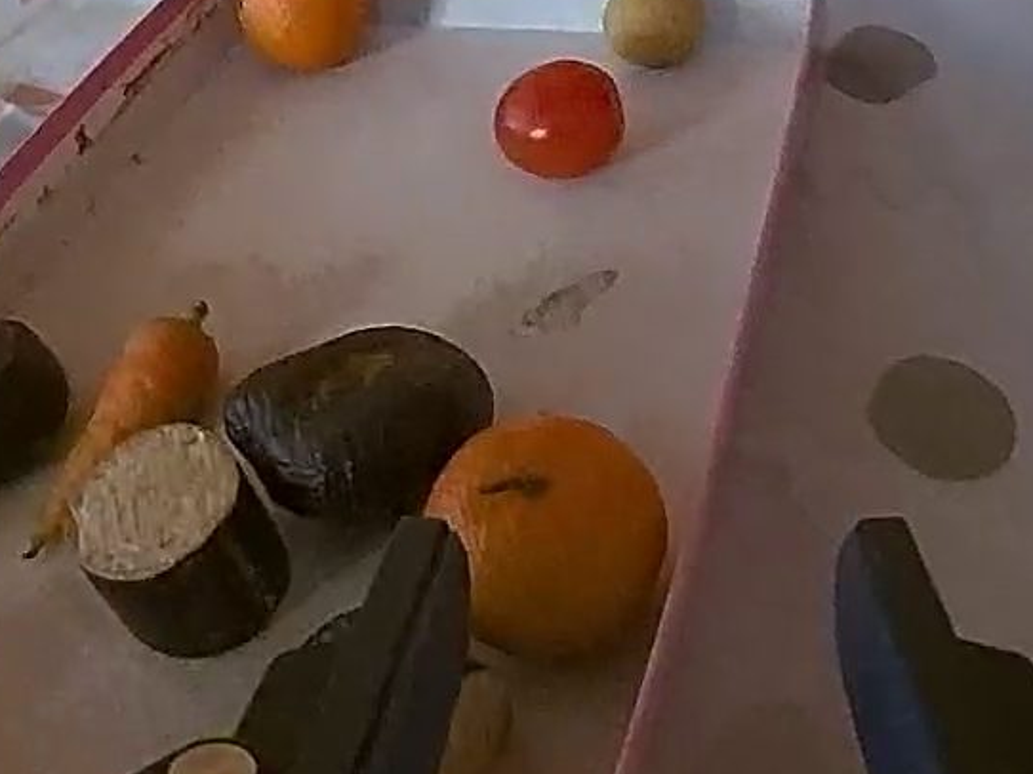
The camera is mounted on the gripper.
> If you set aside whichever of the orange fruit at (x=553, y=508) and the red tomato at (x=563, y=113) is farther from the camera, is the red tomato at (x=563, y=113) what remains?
No.
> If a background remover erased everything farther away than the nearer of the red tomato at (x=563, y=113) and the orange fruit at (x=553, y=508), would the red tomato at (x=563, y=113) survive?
No.
